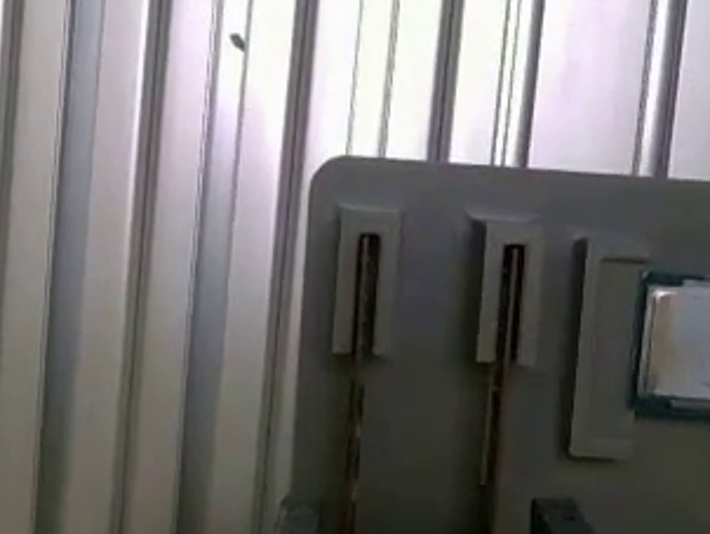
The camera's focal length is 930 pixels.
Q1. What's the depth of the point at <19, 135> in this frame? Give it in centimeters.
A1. Approximately 25.5 cm.

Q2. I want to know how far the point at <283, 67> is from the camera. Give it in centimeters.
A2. Approximately 25.4 cm.

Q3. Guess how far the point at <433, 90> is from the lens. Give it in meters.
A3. Approximately 0.255 m.

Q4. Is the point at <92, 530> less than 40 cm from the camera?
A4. Yes.

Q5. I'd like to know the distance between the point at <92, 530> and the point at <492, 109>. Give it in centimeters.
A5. Approximately 16.3 cm.

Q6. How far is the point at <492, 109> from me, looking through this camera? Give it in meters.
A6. Approximately 0.255 m.

